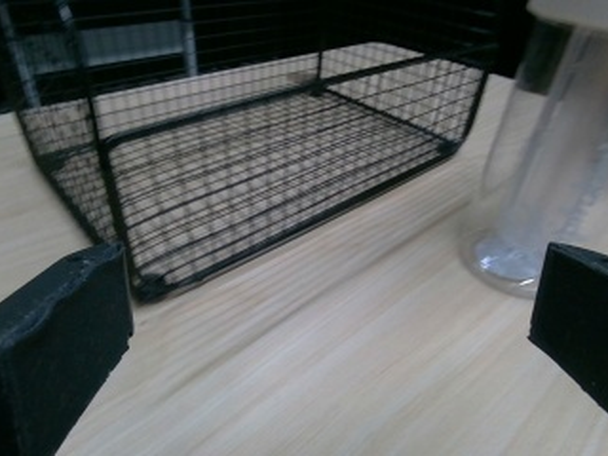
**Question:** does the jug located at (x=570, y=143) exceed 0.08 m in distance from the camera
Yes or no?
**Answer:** Yes.

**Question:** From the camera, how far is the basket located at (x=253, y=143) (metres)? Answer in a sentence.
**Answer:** The z-distance from the camera to the basket located at (x=253, y=143) is 0.395 m.

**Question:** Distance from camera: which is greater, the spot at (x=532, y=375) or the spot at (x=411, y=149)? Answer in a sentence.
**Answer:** Between the spot at (x=532, y=375) and the spot at (x=411, y=149), the greater distance from the camera belongs to the spot at (x=411, y=149).

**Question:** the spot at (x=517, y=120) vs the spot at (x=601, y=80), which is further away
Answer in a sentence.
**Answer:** Looking at the spot at (x=517, y=120) and the spot at (x=601, y=80), the one further back is the spot at (x=517, y=120).

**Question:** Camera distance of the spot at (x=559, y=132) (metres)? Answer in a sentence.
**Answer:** The camera is separated from the spot at (x=559, y=132) by 0.193 m.

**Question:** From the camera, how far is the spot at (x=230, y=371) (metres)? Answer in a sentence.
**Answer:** From where the picture was taken, the spot at (x=230, y=371) is about 0.203 m away.

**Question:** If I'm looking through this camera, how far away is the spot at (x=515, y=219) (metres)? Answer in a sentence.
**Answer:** The z-distance from the camera to the spot at (x=515, y=219) is 0.227 m.

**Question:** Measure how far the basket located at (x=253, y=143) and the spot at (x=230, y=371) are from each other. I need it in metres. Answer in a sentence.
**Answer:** Between the basket located at (x=253, y=143) and the spot at (x=230, y=371), the distance is 0.245 m.

